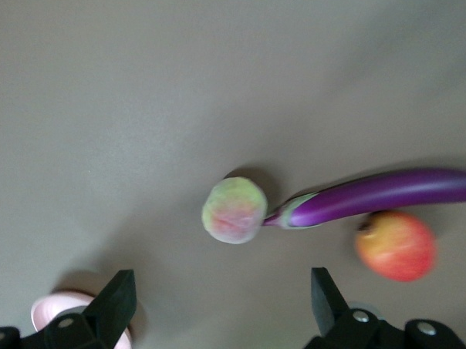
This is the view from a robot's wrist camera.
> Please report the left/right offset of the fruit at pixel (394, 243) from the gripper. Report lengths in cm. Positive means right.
+17.2
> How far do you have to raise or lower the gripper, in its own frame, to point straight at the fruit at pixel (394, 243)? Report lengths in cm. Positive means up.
-4.0
